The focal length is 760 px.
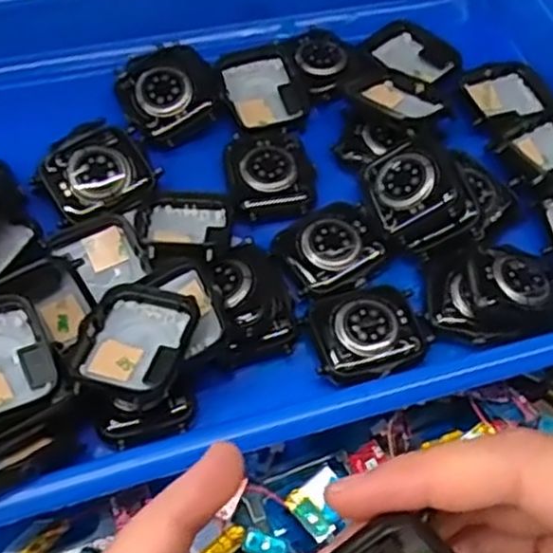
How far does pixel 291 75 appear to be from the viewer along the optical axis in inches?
14.23

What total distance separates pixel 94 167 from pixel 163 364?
9.9cm

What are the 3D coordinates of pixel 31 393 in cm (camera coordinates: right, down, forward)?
(-8.2, 3.9, 25.6)

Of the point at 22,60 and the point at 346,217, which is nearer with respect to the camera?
the point at 346,217

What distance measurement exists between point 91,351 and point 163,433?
0.038 meters

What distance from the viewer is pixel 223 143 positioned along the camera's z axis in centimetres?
33.9

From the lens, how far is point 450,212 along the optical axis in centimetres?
29.7

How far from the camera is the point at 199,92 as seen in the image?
0.343 meters

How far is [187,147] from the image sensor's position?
33.8 cm

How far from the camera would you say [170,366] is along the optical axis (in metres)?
0.257

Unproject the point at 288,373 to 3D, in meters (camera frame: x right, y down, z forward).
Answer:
(0.005, 0.036, 0.283)

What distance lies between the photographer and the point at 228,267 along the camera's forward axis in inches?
11.42

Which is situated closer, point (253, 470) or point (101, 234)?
point (253, 470)

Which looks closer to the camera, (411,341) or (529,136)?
(411,341)

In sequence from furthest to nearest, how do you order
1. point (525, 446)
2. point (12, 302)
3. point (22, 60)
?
point (22, 60)
point (12, 302)
point (525, 446)

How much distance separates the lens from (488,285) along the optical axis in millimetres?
289

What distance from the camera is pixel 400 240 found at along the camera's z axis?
0.303 meters

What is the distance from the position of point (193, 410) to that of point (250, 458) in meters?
0.027

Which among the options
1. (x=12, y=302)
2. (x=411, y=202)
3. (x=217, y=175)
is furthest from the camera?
(x=217, y=175)

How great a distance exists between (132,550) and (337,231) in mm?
173

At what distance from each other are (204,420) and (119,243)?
84mm

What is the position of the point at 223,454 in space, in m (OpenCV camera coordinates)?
(-0.013, 0.043, 0.182)
